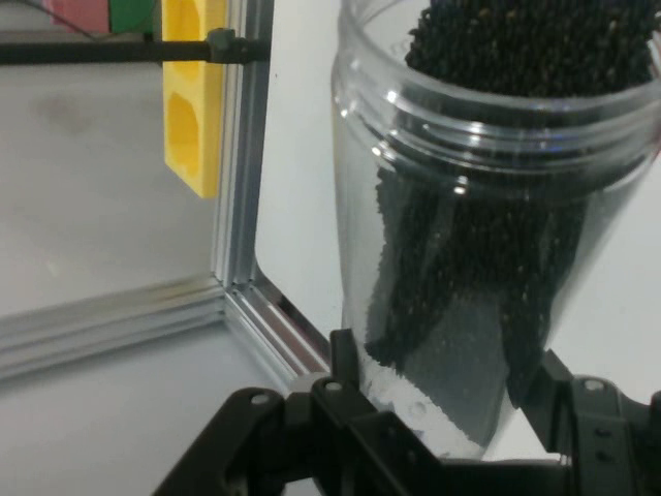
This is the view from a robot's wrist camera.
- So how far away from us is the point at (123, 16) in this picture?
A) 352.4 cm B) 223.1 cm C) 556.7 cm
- B)
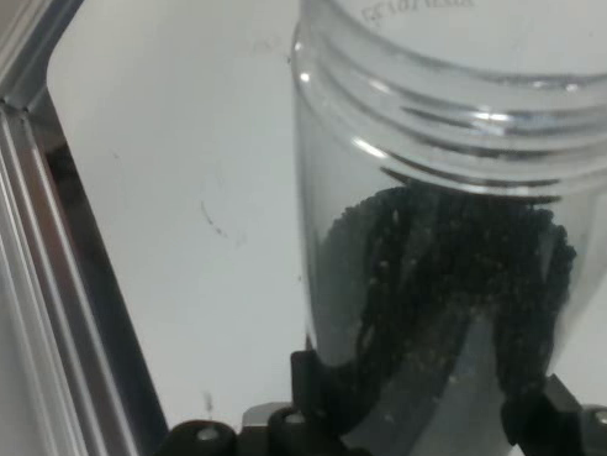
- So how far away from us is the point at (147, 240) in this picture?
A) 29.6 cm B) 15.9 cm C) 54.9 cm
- C)
